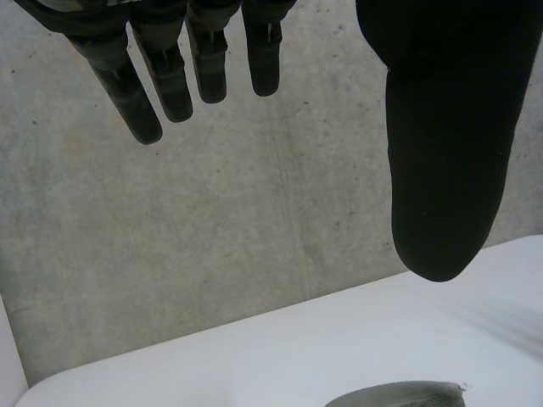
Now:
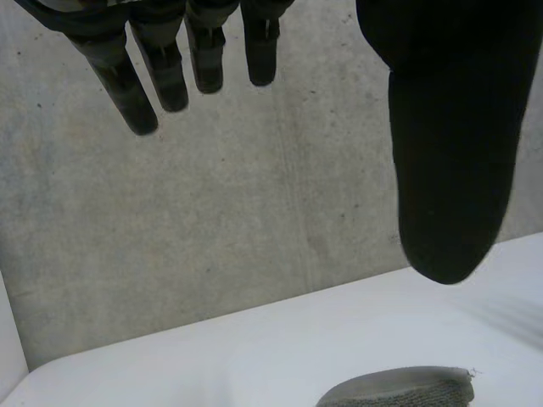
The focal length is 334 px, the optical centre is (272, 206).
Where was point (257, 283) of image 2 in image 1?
[254, 293]
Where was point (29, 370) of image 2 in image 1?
[29, 386]
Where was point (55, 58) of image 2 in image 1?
[49, 76]
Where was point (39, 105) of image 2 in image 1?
[34, 122]
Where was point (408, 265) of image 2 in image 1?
[402, 270]
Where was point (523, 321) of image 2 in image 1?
[515, 328]
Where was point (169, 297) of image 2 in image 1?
[167, 308]
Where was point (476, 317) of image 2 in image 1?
[469, 324]
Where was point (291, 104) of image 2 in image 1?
[284, 115]
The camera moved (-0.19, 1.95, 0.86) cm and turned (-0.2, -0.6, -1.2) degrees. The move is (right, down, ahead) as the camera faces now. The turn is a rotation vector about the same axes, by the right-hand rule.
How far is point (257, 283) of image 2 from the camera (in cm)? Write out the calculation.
In image 1: (254, 293)
Lens distortion: small
Corrected for the turn = (254, 293) rotated by (0.2, 0.6, 1.2) degrees = (256, 291)
Parallax in y = 291 − 283 = 8 px, too small to triangulate
Depth ≈ 70.7 cm
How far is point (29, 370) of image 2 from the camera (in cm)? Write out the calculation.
In image 1: (29, 386)
Lens distortion: small
Corrected for the turn = (29, 386) rotated by (0.2, 0.6, 1.2) degrees = (31, 378)
Parallax in y = 378 − 370 = 8 px, too small to triangulate
Depth ≈ 60.3 cm
